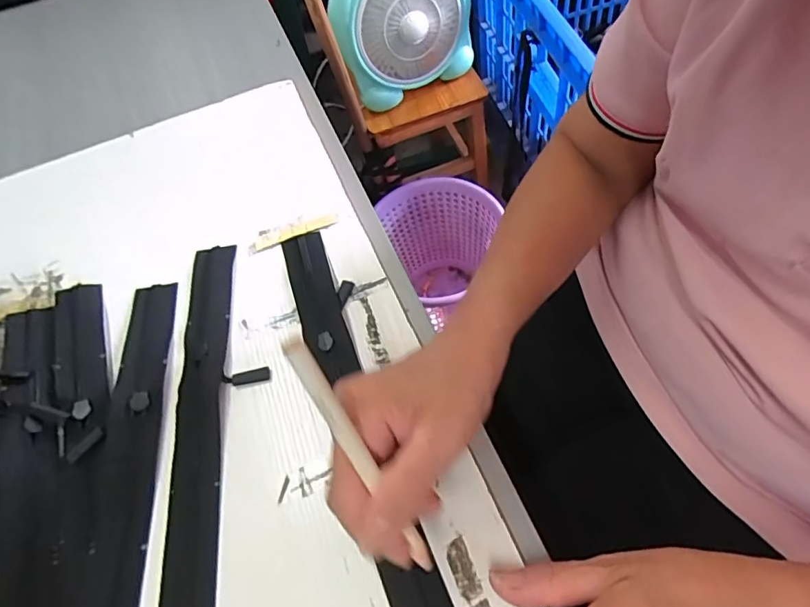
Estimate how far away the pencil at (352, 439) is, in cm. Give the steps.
Edge pixels: (287, 337), (426, 570)
Physical size across the line of sight ≈ 12.2 cm
Apparent size = √((426 − 287)² + (570 − 337)²) = 271 px
Focal length ≈ 530 px
Distance = focal length × physical size / apparent size = 530 × 12.2 / 271 = 23.9 cm
